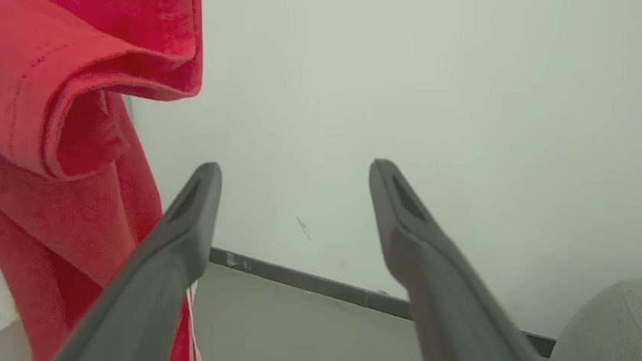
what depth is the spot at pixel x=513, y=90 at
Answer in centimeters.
I'd say 67 centimeters.
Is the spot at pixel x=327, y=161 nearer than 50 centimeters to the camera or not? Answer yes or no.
No.
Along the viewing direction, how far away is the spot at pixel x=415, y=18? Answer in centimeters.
Maybe 68 centimeters.
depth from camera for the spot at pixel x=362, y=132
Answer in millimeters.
783 millimeters from the camera.
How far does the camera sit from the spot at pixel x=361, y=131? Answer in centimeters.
The depth is 78 centimeters.
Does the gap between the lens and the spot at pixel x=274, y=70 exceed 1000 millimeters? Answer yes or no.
No.
